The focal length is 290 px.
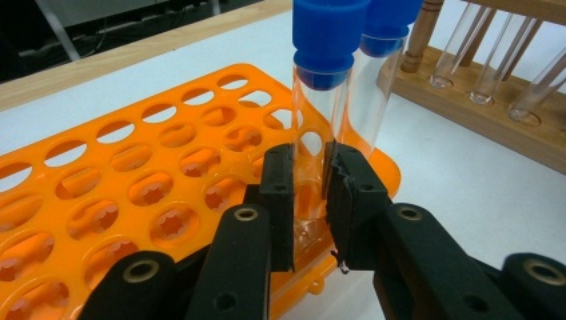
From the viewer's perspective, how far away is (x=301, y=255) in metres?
0.091

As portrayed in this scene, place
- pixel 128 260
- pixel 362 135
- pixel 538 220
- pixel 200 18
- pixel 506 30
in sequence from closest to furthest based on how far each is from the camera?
pixel 128 260
pixel 362 135
pixel 538 220
pixel 506 30
pixel 200 18

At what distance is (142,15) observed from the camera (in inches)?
71.29

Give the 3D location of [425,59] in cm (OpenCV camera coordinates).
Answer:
(12.2, -8.6, 24.5)

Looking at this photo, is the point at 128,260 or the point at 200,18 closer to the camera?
the point at 128,260

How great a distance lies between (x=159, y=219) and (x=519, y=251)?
0.563 ft

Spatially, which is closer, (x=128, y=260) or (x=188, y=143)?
(x=128, y=260)

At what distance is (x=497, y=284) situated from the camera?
0.194 ft

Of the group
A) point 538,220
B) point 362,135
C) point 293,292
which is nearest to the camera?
point 362,135

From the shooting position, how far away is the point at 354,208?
73 mm

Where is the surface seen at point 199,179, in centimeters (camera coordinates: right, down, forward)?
(-3.4, 0.8, 11.9)

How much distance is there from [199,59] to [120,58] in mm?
115

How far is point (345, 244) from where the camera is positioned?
7.9 cm

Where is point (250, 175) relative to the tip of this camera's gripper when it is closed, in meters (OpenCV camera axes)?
(-0.024, 0.000, 0.008)

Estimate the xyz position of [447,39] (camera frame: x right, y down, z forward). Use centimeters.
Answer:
(17.6, -12.8, 30.5)

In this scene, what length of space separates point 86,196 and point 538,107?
0.273 m

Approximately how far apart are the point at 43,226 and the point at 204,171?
0.061 m

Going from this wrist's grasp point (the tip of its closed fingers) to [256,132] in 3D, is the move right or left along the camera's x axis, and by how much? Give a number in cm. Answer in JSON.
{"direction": "left", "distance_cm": 2.3}

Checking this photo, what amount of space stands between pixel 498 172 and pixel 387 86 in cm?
14.2

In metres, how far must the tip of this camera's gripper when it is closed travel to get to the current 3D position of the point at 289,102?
0.055

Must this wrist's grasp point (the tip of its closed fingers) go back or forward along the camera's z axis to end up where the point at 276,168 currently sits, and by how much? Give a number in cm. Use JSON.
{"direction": "back", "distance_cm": 2.9}

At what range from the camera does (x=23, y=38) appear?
1526mm

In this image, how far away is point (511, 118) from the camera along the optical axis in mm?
191

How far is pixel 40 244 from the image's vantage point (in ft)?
0.332

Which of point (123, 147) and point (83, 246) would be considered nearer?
point (83, 246)

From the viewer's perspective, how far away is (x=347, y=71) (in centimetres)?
6.2

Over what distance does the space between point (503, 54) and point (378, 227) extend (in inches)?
7.26
